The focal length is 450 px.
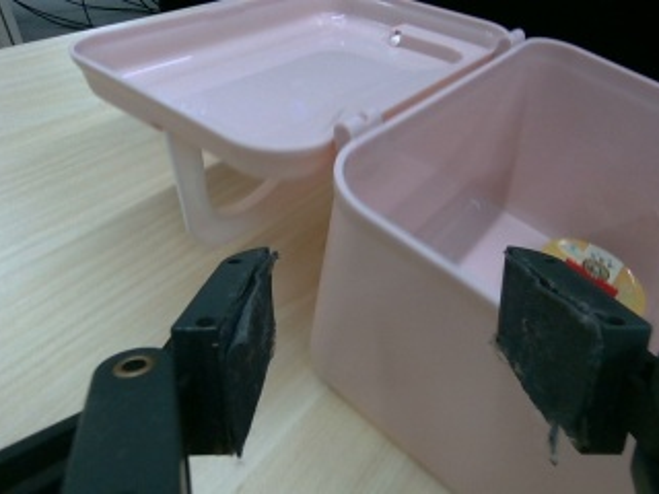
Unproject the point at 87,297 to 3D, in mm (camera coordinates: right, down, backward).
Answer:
(-132, 28, -250)

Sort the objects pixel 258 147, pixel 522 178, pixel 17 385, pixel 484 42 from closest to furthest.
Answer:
pixel 258 147, pixel 17 385, pixel 484 42, pixel 522 178

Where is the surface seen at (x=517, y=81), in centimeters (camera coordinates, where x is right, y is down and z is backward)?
(11.8, -10.4, -27.2)

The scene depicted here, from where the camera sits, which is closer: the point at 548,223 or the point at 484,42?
the point at 484,42

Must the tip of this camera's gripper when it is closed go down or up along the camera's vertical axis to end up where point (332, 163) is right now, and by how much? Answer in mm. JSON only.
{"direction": "up", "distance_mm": 41}

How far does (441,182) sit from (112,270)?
19.9 cm

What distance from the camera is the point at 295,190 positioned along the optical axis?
33.3 cm

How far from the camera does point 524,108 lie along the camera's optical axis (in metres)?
0.289

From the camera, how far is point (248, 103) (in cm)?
24.8

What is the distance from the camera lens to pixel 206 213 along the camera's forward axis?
248 mm

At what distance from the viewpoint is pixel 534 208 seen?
0.328m

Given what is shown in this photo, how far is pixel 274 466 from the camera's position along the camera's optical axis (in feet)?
0.670

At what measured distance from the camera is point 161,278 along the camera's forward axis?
0.868ft

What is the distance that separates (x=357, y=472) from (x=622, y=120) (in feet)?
0.833

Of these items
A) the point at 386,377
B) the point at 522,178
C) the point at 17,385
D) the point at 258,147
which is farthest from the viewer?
the point at 522,178

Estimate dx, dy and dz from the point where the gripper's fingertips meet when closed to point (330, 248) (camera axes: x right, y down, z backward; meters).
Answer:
(-0.015, -0.007, -0.059)

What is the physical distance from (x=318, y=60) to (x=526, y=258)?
9.77 inches

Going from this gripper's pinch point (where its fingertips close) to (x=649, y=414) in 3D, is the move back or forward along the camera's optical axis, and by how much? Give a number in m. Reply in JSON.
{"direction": "back", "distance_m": 0.049}

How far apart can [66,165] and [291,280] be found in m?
0.181

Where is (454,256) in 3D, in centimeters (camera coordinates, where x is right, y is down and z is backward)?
(8.7, 0.6, -30.9)

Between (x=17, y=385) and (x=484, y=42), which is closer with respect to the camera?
(x=17, y=385)

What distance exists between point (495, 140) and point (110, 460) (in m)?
0.294

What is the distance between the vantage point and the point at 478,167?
306 millimetres

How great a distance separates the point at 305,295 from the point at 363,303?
102 mm

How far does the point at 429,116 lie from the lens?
199 millimetres

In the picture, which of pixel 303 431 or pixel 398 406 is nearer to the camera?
pixel 398 406

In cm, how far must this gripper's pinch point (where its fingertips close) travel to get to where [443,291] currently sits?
3.3
